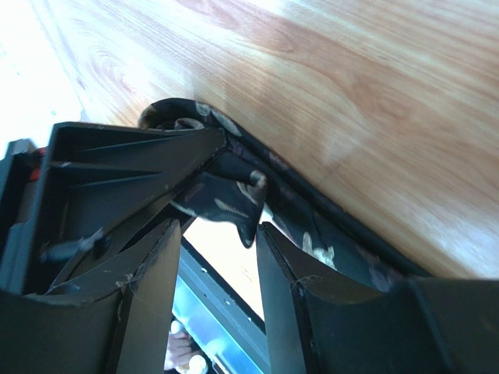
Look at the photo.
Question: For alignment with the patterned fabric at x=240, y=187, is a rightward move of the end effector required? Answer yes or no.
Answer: yes

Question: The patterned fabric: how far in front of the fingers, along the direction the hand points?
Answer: Around 1.4 centimeters forward.

